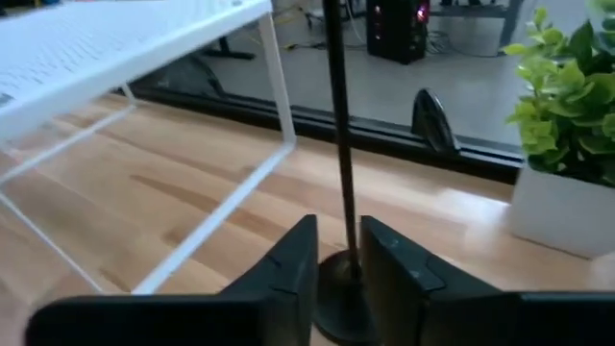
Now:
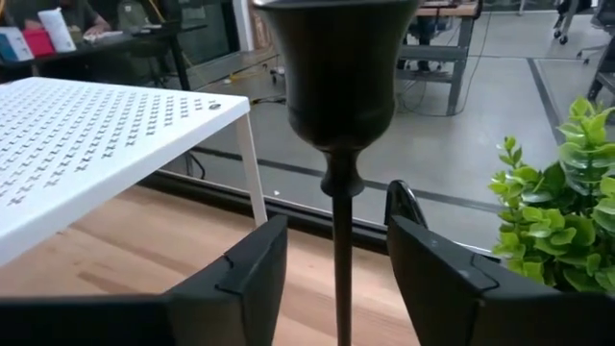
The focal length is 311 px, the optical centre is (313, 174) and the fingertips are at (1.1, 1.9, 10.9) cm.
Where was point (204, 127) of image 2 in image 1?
[225, 20]
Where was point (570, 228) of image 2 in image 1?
[588, 84]
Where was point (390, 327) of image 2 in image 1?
[406, 216]
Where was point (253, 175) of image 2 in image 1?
[278, 82]
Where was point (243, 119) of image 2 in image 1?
[266, 20]
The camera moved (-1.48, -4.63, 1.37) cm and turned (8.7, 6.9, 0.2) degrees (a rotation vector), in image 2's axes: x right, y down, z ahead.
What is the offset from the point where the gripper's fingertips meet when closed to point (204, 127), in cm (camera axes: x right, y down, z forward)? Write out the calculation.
In image 1: (225, 20)
Lens distortion: small
With the camera's turn undone = (225, 20) rotated by (-8.7, -6.9, -0.2) degrees = (189, 71)
Shift in y = 71 − 127 = -56 px
Pixels from centre = 71 − 174 = -103 px
Depth = (focal length × move down − pixels from centre × move ahead) / shift = (311 × (-4.63) − (-103) × 1.37) / (-56) = (-1439.93 − (-141.11)) / (-56) = -1298.82 / (-56) = 23.2 cm
Right of the camera = (x − centre x) × depth / focal length = (204 − 313) × 23.2 / 311 = -8.1 cm
Down from the camera = (y − centre y) × depth / focal length = (127 − 174) × 23.2 / 311 = -3.5 cm
From the fingertips = (right, down, depth) − fingertips = (-8.1, -3.5, 23.2) − (1.1, 1.9, 10.9) = (-9.2, -5.4, 12.3) cm
Between the fingers? no
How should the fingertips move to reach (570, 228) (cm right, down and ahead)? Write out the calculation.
In image 1: (588, 84)
Lens distortion: small
With the camera's turn undone = (588, 84) rotated by (-8.7, -6.9, -0.2) degrees = (521, 138)
Shift in y = 138 − 228 = -90 px
Pixels from centre = 138 − 174 = -36 px
Depth = (focal length × move down − pixels from centre × move ahead) / shift = (311 × (-4.63) − (-36) × 1.37) / (-90) = (-1439.93 − (-49.32)) / (-90) = -1390.61 / (-90) = 15.5 cm
Right of the camera ≈ 13.0 cm
Down from the camera ≈ 2.7 cm
From the fingertips = (right, down, depth) − fingertips = (13.0, 2.7, 15.5) − (1.1, 1.9, 10.9) = (11.9, 0.8, 4.6) cm
Between the fingers? no
